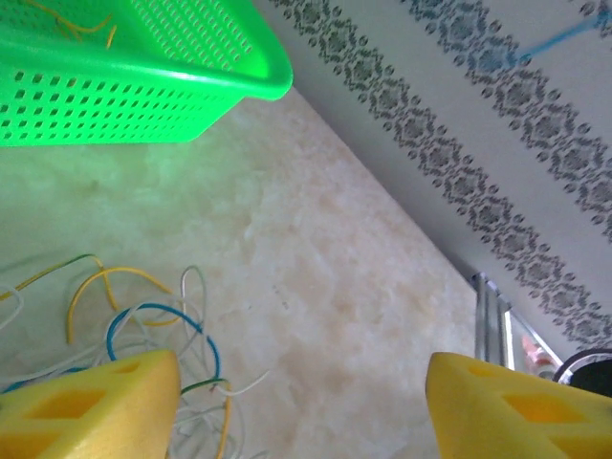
Getting the TCP in line with the green basket near (207, 74) takes 5.2 cm left and 6.0 cm up.
In camera coordinates, the green basket near (207, 74) has a depth of 20.4 cm.
